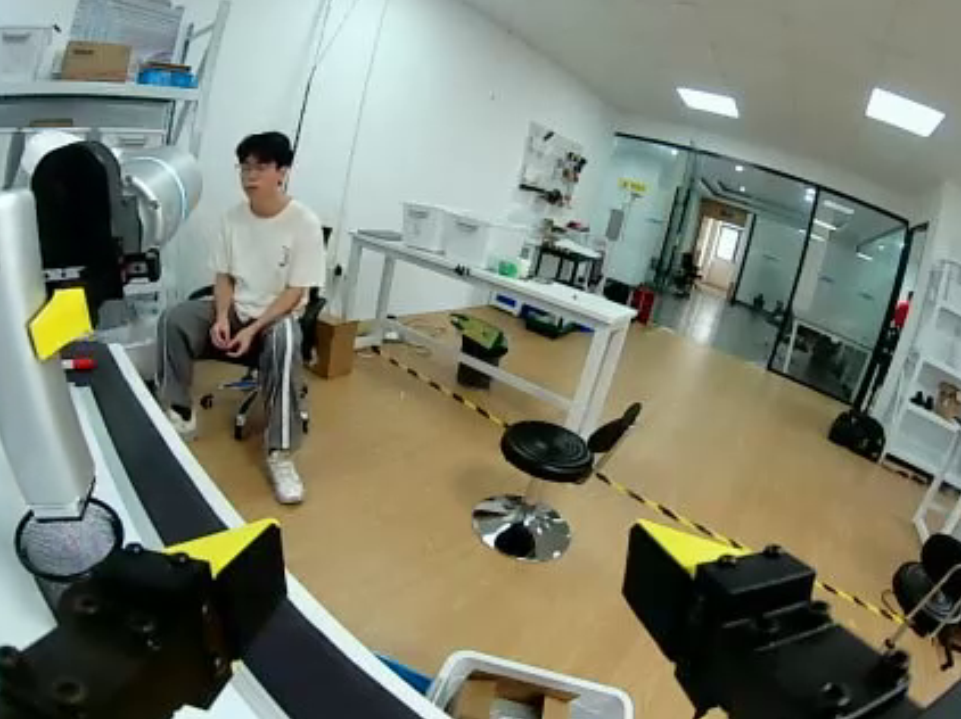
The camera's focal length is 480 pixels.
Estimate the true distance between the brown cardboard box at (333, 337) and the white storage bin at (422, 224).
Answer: around 774mm
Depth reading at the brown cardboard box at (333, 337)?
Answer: around 2560mm
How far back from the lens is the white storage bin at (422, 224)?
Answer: around 2415mm
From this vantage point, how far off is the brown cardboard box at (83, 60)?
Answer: around 1254mm
